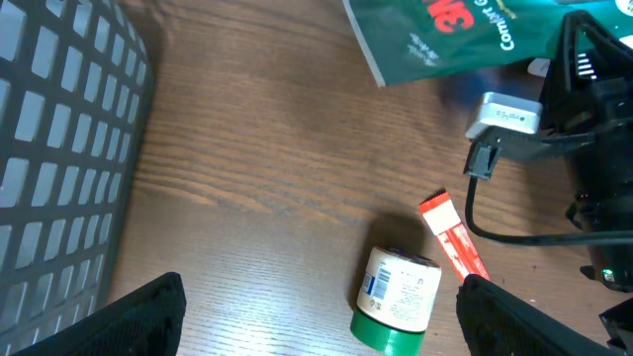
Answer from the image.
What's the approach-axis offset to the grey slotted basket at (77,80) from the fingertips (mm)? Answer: 139mm
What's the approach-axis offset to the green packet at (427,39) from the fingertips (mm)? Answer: 218mm
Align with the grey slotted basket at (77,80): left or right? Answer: Left
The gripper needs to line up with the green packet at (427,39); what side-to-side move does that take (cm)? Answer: Right by 9.0cm
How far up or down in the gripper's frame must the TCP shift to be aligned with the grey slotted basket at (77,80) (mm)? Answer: Up by 39mm
